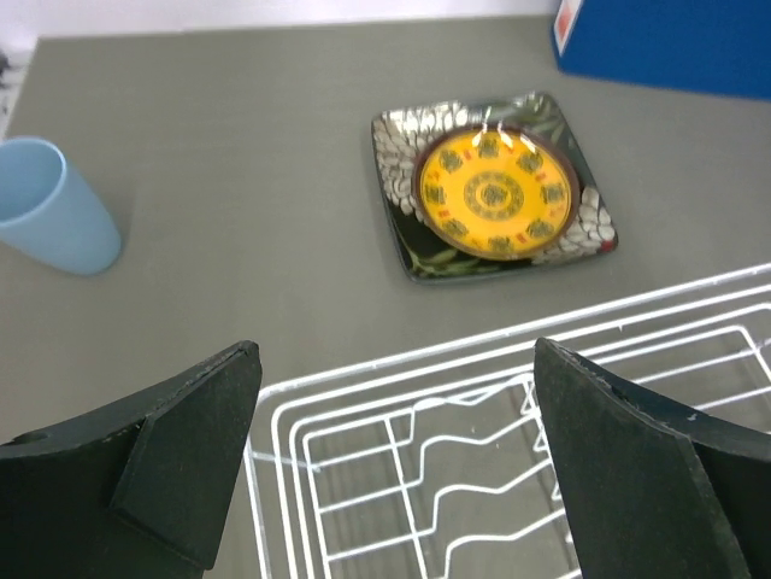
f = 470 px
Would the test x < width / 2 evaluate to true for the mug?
yes
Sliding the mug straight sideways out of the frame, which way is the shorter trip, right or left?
left
